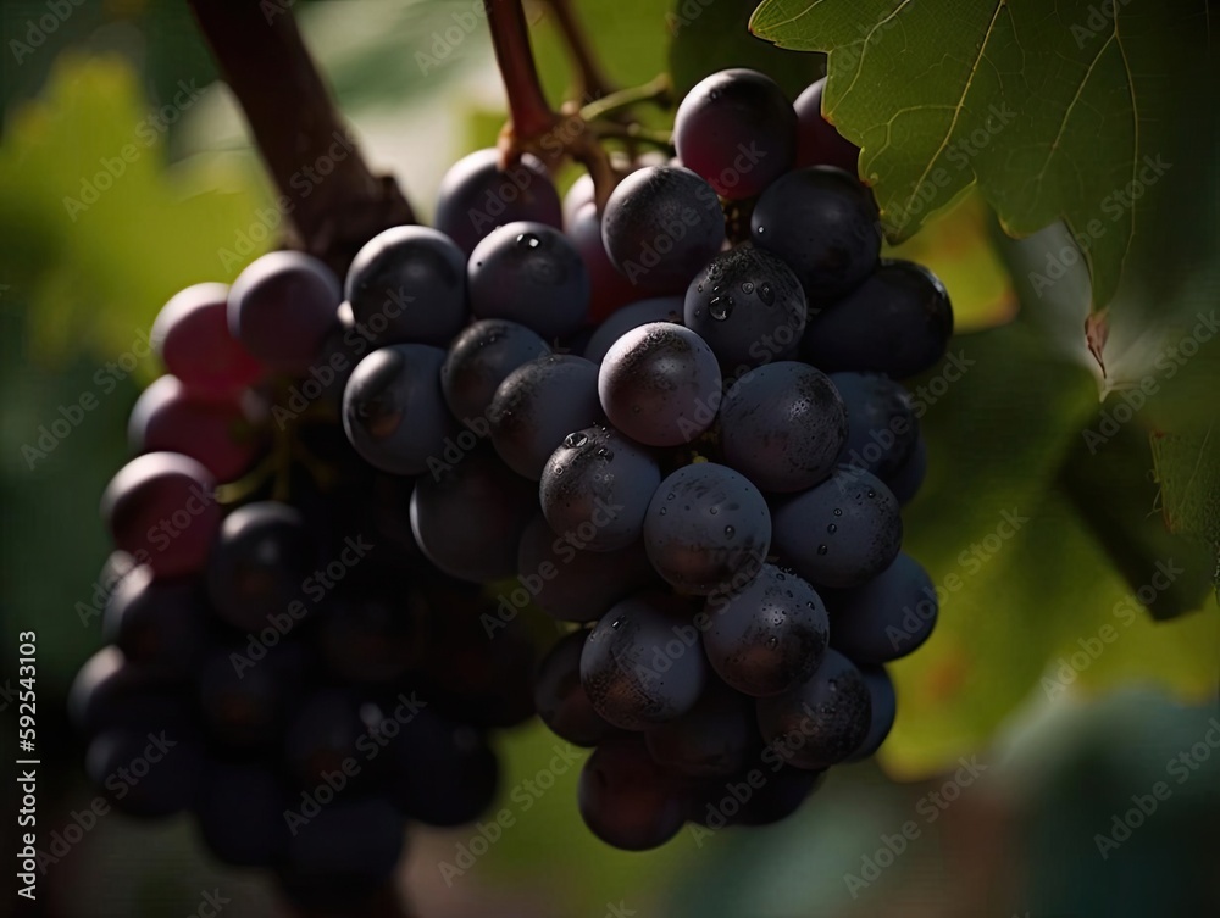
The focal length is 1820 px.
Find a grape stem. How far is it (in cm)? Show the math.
Position in the image: (630, 98)
Edge pixels: (581, 113), (672, 85)
Size in the image = sqrt((672 - 581)**2 + (113 - 85)**2) = 95 px
Actual size ~ 1.4 cm
Distance from the camera = focal length * actual size / size in the image = 1820 * 1.4 / 95 = 26.8 cm
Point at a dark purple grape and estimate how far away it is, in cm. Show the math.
Position in the image: (883, 324)
Edge pixels: (802, 354), (948, 300)
Size in the image = sqrt((948 - 802)**2 + (354 - 300)**2) = 156 px
Actual size ~ 2.0 cm
Distance from the camera = focal length * actual size / size in the image = 1820 * 2.0 / 156 = 23.3 cm
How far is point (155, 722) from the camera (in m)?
0.278
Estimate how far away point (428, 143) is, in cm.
35.1
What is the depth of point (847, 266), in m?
0.230
